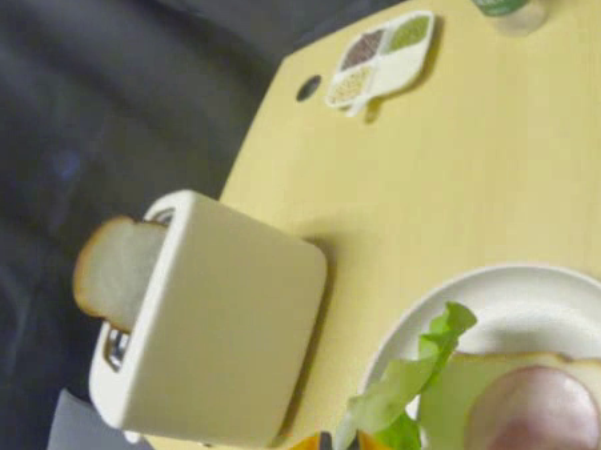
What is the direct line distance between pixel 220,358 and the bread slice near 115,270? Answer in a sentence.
The direct distance between pixel 220,358 and the bread slice near 115,270 works out to 0.116 metres.
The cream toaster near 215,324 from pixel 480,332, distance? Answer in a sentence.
The estimated distance from pixel 480,332 to the cream toaster near 215,324 is 0.200 metres.
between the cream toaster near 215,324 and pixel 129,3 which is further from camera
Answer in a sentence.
Of the cream toaster near 215,324 and pixel 129,3, the more remote from the camera is pixel 129,3.
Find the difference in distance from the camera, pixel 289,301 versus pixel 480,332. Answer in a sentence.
Seen from the camera, pixel 289,301 lies further off than pixel 480,332 by about 0.121 metres.
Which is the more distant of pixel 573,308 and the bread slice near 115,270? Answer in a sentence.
In terms of distance to the camera, between pixel 573,308 and the bread slice near 115,270 the larger belongs to the bread slice near 115,270.
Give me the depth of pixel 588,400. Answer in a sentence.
Measured from the camera, pixel 588,400 is 0.175 metres away.
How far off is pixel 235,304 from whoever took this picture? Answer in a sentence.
In this image, the depth of pixel 235,304 is roughly 0.348 metres.
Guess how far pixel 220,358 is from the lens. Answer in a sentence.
The distance between the lens and pixel 220,358 is 0.332 metres.
